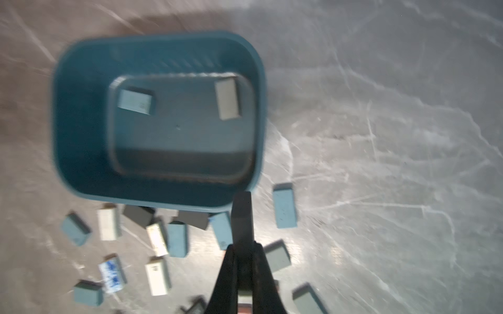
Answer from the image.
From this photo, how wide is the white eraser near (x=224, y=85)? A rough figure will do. Approximately 1 inch
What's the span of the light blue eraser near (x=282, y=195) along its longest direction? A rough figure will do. Approximately 2 inches
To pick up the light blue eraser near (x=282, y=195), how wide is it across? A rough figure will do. Approximately 1 inch
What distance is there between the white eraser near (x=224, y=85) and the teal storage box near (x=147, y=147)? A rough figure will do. Approximately 5 inches
